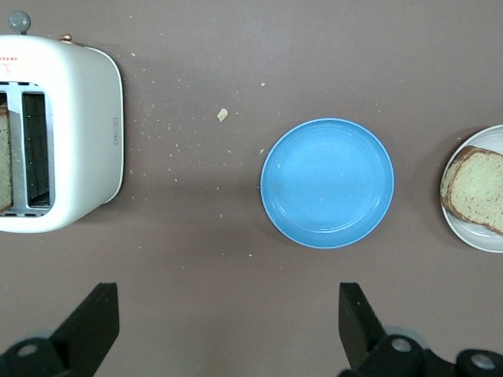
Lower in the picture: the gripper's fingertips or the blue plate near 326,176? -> the gripper's fingertips
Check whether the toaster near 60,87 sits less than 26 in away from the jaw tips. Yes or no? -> yes
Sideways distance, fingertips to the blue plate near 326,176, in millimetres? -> 120 mm to the right
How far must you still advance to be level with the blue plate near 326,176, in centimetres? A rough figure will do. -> 41 cm
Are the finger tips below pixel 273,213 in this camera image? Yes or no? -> yes
